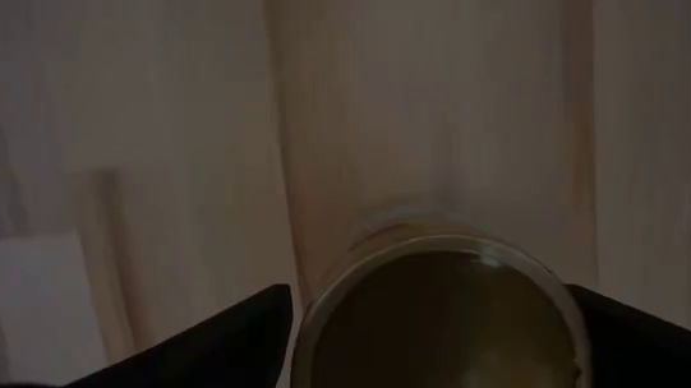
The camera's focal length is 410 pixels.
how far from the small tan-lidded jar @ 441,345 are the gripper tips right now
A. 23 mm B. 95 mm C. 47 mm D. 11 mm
A

